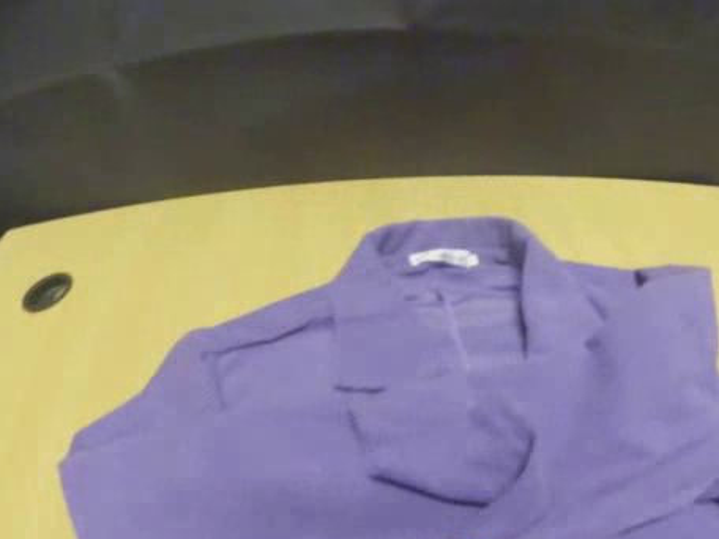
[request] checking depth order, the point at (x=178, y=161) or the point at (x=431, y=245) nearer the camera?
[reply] The point at (x=431, y=245)
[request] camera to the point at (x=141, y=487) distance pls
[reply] 24.2 centimetres
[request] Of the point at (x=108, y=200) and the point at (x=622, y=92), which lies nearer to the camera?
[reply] The point at (x=622, y=92)
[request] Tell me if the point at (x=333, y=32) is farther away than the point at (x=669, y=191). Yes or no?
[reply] No
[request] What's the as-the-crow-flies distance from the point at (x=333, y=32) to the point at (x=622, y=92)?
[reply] 30.1 centimetres
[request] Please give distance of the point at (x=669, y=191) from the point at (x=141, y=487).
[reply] 63.0 centimetres
